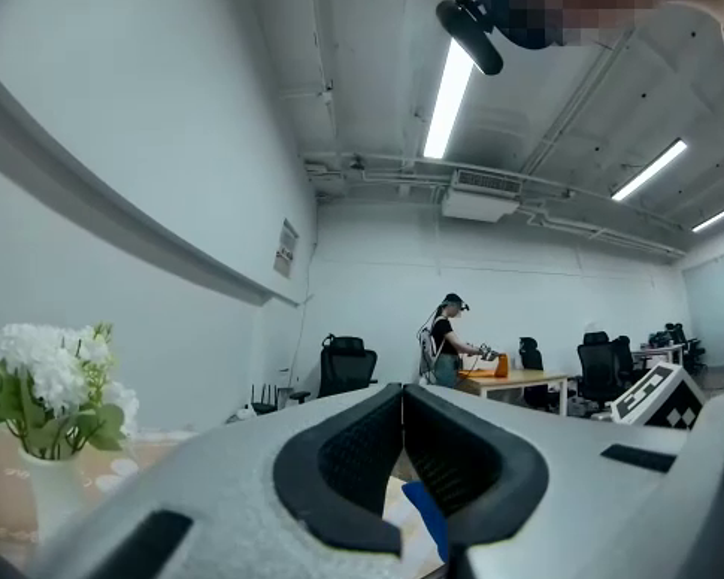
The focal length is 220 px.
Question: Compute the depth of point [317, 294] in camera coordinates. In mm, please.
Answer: Approx. 2932mm

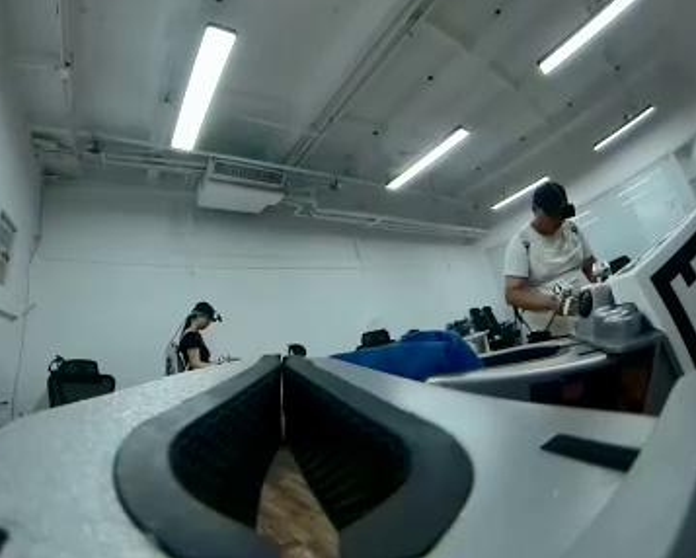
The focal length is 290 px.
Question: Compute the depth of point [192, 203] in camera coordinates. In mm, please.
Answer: Approx. 3184mm

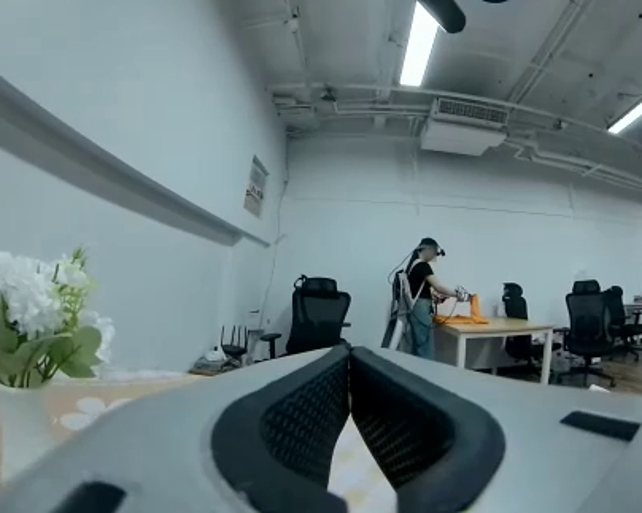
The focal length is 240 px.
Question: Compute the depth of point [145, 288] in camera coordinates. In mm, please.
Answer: Approx. 1269mm

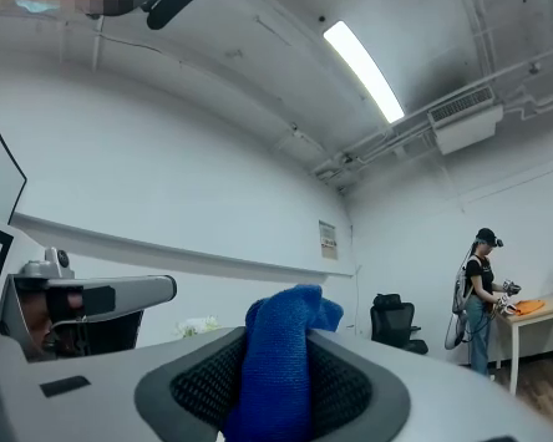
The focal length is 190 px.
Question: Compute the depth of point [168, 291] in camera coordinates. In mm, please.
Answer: Approx. 138mm

